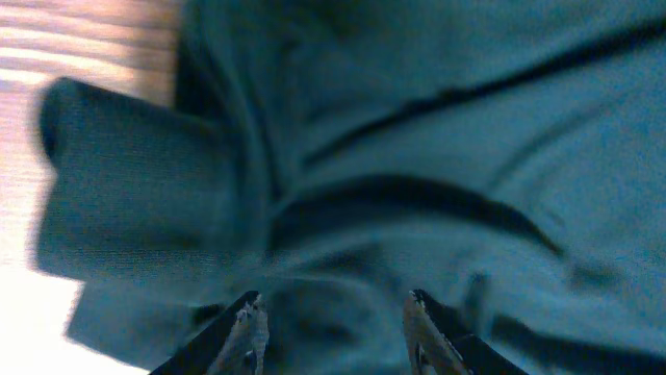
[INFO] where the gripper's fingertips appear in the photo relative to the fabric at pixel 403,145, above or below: Below
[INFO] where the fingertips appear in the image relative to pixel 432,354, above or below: Above
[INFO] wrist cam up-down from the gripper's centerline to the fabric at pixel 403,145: Up by 0.3 in
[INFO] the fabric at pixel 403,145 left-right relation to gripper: Right
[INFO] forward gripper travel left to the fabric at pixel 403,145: 4.5 in
